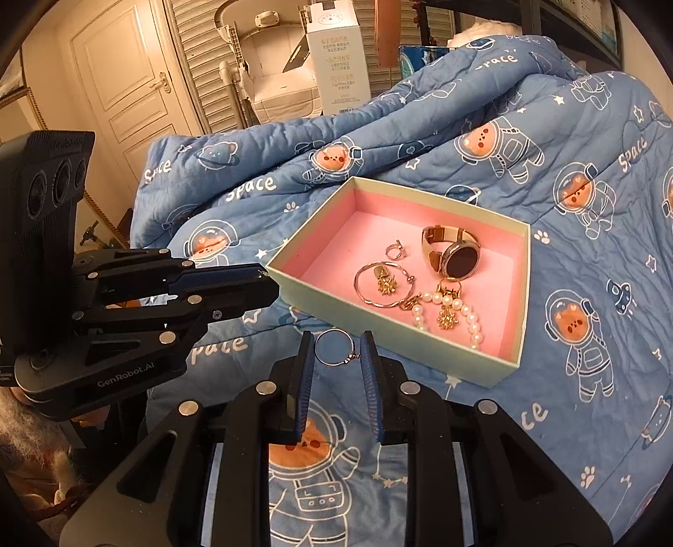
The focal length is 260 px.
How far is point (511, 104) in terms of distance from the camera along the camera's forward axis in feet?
0.815

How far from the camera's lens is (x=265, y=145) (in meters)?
0.309

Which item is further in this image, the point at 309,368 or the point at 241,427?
the point at 309,368

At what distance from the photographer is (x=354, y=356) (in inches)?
7.61

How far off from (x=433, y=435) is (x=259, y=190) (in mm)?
328

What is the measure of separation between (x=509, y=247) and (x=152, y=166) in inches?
18.88

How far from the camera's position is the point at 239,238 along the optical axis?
0.955ft

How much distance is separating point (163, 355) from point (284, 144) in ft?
1.026

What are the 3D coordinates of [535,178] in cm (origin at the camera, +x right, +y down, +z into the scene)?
(23.8, -11.1, 22.6)

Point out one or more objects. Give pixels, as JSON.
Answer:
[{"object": "silver ring", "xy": [334, 347]}, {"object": "white door", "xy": [122, 88]}]

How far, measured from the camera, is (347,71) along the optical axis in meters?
0.436

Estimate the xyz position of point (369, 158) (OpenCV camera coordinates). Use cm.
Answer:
(4.4, -14.8, 31.4)

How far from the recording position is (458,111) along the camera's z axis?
26.1 cm

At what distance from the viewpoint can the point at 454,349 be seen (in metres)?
0.142

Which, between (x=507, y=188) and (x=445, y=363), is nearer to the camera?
(x=445, y=363)

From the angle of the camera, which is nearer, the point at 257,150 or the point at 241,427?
the point at 241,427

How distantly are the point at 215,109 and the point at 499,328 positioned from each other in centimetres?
150.2

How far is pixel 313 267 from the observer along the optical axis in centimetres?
25.9
